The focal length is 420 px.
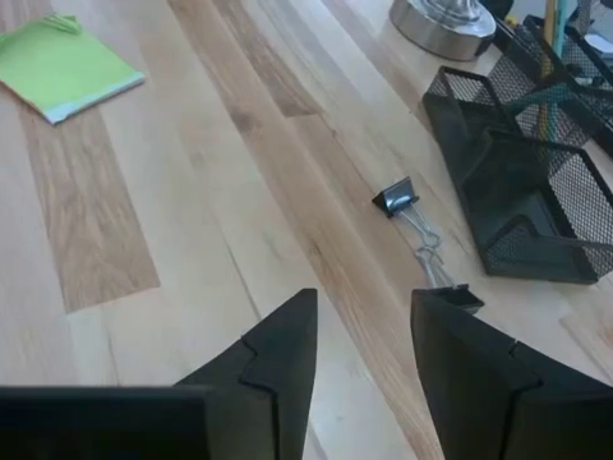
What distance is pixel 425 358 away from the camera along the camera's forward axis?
92 mm

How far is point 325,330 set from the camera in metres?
0.240

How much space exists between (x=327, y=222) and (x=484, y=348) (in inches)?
8.64

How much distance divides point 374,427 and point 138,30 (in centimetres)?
35.6

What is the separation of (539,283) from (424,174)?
0.124 meters

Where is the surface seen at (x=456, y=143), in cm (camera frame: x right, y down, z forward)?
(12.9, -7.4, 35.1)

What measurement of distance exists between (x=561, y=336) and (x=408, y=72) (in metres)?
0.298

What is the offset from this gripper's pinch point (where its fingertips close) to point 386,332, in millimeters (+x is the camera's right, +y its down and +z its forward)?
(33, 43, 142)

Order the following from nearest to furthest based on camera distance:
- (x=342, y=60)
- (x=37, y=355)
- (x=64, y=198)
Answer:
(x=37, y=355)
(x=64, y=198)
(x=342, y=60)

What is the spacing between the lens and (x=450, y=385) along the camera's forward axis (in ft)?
0.259

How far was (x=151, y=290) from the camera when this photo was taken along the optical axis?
22.8 centimetres

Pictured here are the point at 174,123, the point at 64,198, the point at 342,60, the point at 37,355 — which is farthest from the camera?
the point at 342,60

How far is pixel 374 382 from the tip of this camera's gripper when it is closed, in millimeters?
140

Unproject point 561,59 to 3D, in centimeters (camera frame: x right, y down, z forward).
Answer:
(21.3, -14.2, 33.4)

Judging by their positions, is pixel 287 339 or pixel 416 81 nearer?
pixel 287 339

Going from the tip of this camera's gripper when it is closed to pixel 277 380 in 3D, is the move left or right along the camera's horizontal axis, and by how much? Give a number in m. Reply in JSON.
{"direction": "left", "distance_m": 0.020}

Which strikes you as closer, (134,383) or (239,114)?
(134,383)

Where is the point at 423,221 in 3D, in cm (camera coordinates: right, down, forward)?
(9.0, -0.6, 31.3)

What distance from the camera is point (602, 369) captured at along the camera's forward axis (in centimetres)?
27.6

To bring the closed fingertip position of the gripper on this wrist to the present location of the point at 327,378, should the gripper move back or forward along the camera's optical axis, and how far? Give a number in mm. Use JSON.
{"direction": "forward", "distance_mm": 116}

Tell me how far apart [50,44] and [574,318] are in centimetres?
43.2

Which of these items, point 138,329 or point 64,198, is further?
point 64,198

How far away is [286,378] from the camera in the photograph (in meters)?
0.065

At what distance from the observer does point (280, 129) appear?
0.331 meters

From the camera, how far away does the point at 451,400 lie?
7.9 cm

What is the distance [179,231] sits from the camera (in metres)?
0.254

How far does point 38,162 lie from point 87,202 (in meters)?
0.041
